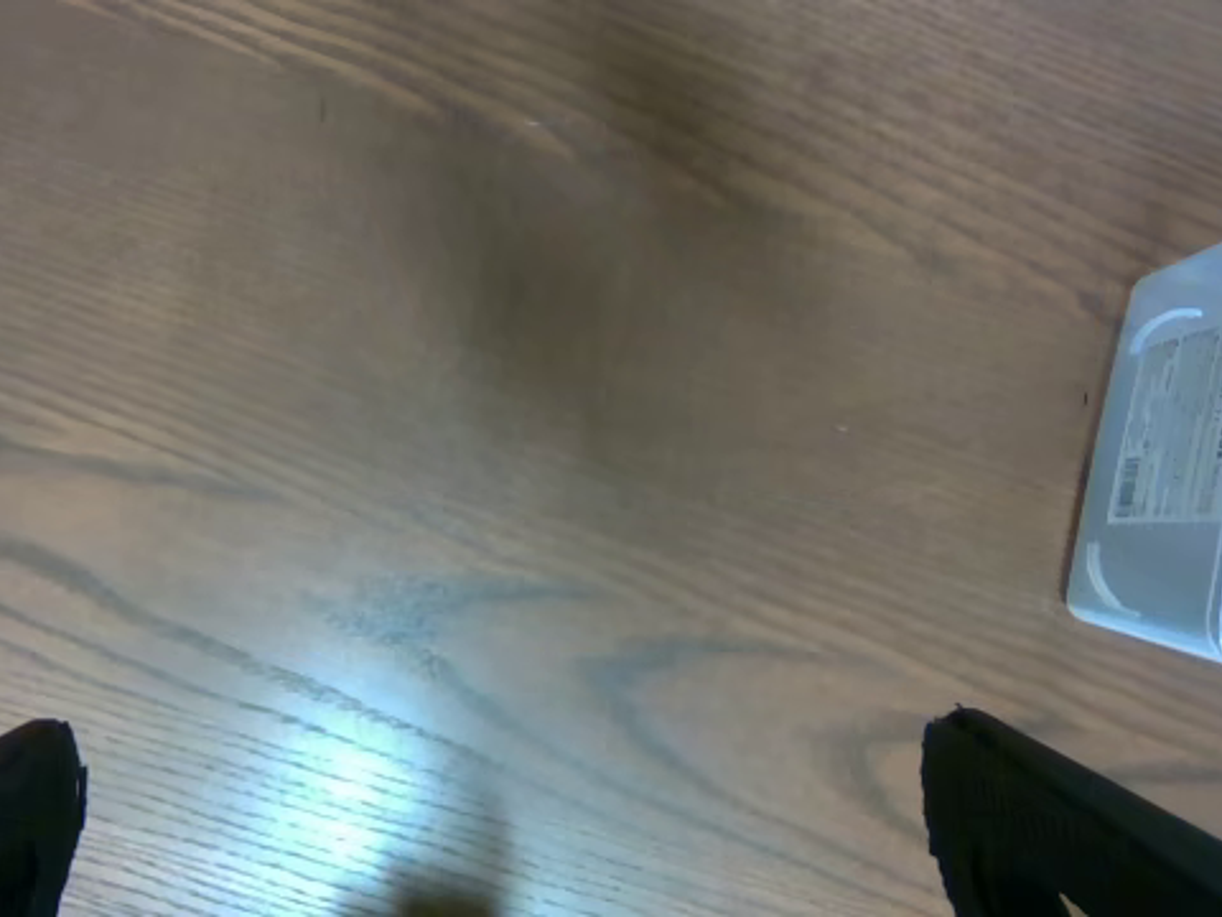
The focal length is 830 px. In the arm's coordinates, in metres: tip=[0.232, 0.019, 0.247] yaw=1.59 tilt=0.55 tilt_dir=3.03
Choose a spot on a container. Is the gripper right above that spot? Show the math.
Container: at (1205, 574)
Going straight down, the gripper lands at: (479, 591)
Gap right in the picture ≈ 0.246 m
Gap up in the picture ≈ 0.013 m
Picture right, in the arm's axes = (cos(yaw), sin(yaw)) = (cos(1.59), sin(1.59)) = (-0.019, 1.000)
Picture up, in the arm's axes = (-sin(yaw), cos(yaw)) = (-1.000, -0.019)
Move = gap right * picture right + gap up * picture up = 0.246 * (-0.019, 1.000) + 0.013 * (-1.000, -0.019) = (-0.018, 0.246) m
Goal = tip + move = (0.232, 0.019) + (-0.018, 0.246) = (0.214, 0.265) m
Distance to move = sqrt((-0.018)^2 + 0.246^2) = 0.247 m
Lined up (within 0.02 m)? 0.247 >= 0.02, so no
